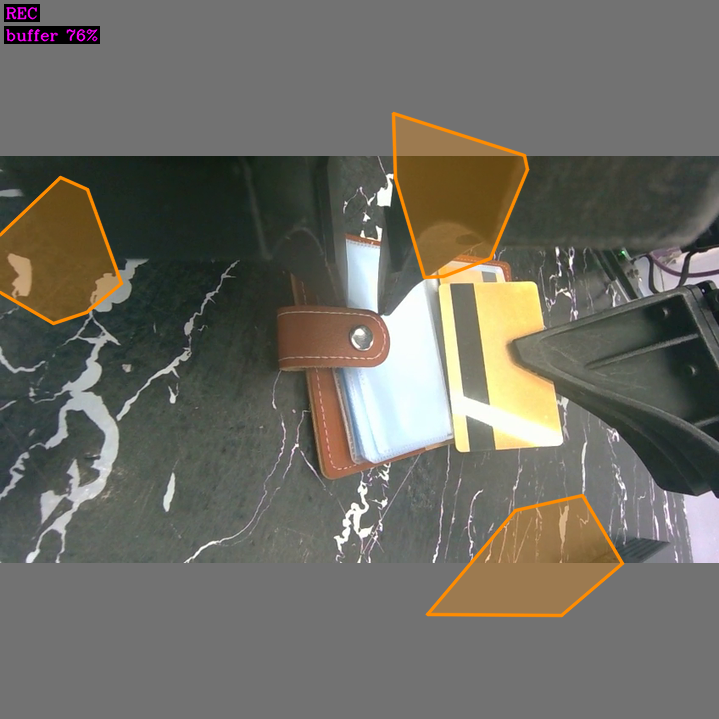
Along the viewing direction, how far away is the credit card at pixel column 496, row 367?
Close to 183 millimetres.
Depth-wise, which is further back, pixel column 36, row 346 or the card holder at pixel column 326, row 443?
My answer is the card holder at pixel column 326, row 443.
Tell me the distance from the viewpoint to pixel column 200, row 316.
121 millimetres.
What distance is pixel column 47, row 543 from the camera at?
Maybe 87 millimetres.
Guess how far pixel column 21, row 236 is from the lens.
Estimated at 95 millimetres.
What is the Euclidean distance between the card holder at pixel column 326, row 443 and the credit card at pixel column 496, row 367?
Approximately 97 millimetres.
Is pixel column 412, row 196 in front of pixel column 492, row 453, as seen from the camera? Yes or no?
Yes
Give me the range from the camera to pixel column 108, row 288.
Roughly 105 millimetres.
